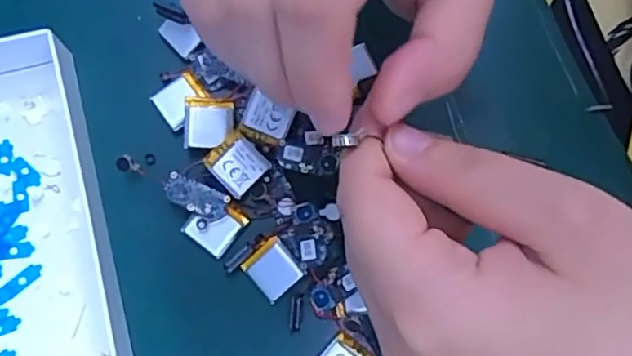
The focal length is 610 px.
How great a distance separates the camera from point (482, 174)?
0.161 m

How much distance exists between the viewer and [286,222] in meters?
0.266

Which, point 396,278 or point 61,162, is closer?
point 396,278

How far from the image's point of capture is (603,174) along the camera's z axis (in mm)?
274

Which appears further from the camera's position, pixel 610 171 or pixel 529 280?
pixel 610 171

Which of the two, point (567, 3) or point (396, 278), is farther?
point (567, 3)

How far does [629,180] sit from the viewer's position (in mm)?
273

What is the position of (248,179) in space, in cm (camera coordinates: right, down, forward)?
(-2.9, 0.1, 26.6)

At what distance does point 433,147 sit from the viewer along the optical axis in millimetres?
172

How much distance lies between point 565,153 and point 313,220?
0.118 m

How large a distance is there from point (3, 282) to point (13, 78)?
0.093 metres

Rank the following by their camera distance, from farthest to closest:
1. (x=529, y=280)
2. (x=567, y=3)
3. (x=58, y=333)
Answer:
(x=567, y=3)
(x=58, y=333)
(x=529, y=280)

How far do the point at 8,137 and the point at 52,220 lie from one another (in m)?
0.045

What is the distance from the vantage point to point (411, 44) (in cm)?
17.4

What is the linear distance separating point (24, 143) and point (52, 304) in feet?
0.244

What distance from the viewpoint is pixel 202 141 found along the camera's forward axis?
0.269m

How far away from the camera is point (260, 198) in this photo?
10.58 inches

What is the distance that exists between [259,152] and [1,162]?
0.383ft

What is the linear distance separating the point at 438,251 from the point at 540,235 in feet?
0.084

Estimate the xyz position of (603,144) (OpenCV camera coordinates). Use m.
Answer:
(0.131, -0.015, 0.277)

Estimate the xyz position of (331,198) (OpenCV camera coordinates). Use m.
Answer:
(0.007, 0.009, 0.269)

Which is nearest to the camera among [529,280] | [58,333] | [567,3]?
[529,280]

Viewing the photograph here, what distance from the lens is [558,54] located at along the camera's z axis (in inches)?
11.26
